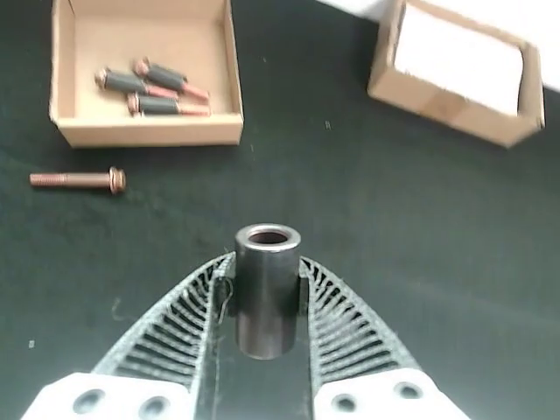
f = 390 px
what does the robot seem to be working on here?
fitting sleeves onto bolts

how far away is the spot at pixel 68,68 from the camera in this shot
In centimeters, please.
Roughly 36.5 cm.

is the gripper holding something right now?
yes, it is

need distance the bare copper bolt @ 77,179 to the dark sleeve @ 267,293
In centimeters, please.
roughly 28.6 cm

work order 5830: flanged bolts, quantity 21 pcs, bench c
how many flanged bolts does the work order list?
it lists 21 pcs.

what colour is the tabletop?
it's a very dark green, almost black.

